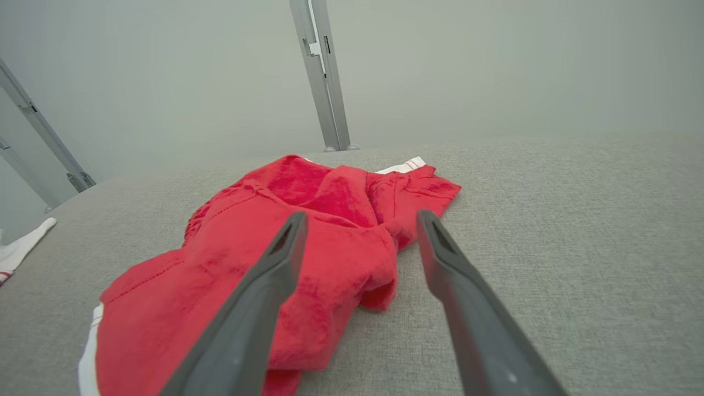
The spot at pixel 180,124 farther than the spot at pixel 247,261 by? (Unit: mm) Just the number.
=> 640
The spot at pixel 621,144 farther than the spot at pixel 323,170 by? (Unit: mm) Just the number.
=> 71
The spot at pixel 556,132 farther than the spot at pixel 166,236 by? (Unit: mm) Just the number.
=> 335
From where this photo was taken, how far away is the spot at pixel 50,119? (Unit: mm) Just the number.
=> 869
